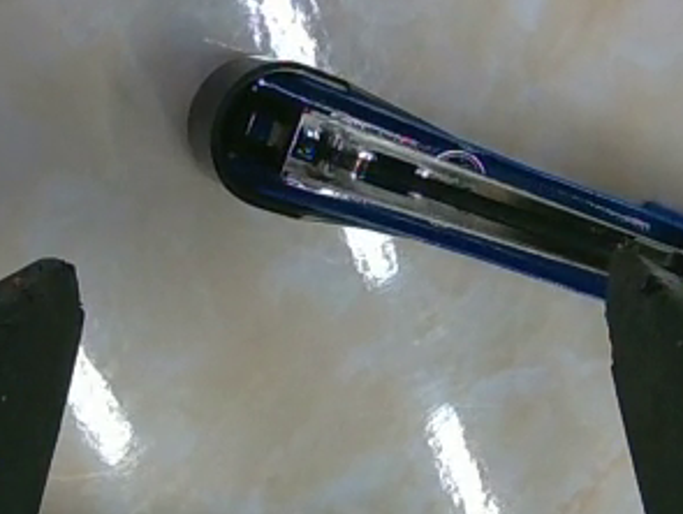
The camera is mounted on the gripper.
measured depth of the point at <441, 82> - 20.7 cm
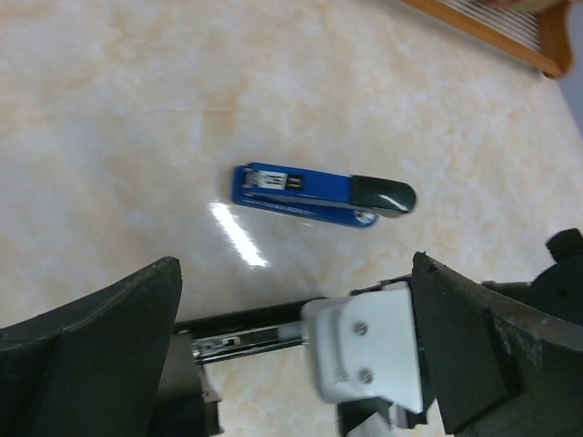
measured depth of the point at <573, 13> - 60.7 cm
